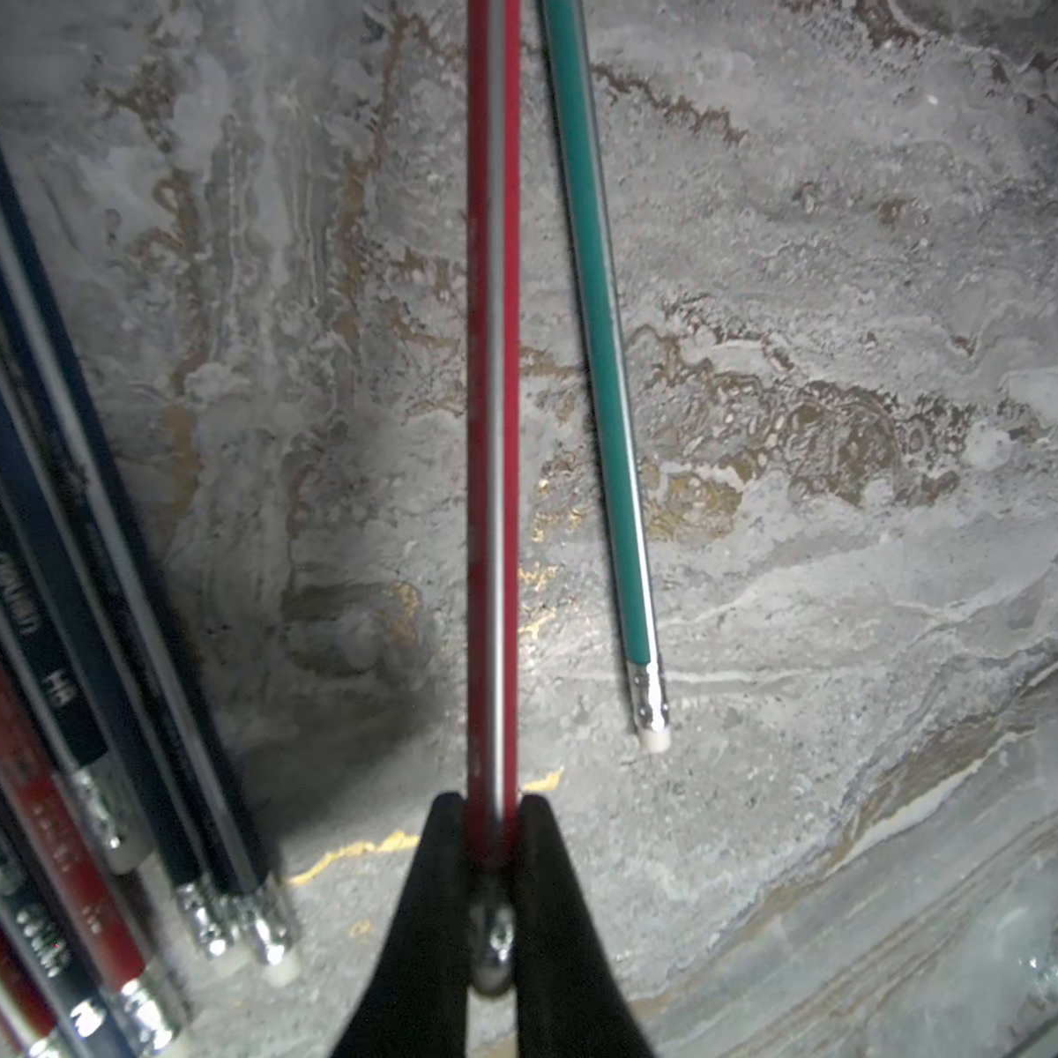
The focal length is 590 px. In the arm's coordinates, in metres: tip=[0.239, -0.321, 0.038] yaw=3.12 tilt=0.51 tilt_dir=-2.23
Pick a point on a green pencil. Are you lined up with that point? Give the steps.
Green pencil: at (625, 556)
Spot straight below the gripper: (498, 836)
Error right in the image ≈ 0.034 m
Error up in the image ≈ 0.038 m
Image right, in the arm's axes = (cos(yaw), sin(yaw)) = (cos(3.12), sin(3.12)) = (-1.000, 0.022)
Image up, in the arm's axes = (-sin(yaw), cos(yaw)) = (-0.022, -1.000)
Move = error right × image right + error up × image up = 0.034 × (-1.000, 0.022) + 0.038 × (-0.022, -1.000) = (-0.035, -0.037) m
Target = tip + move = (0.239, -0.321) + (-0.035, -0.037) = (0.204, -0.358) m
Length of the move = √((-0.035)² + (-0.037)²) = 0.051 m
Lined up (within 0.02 m)? 0.051 ≥ 0.02, so no
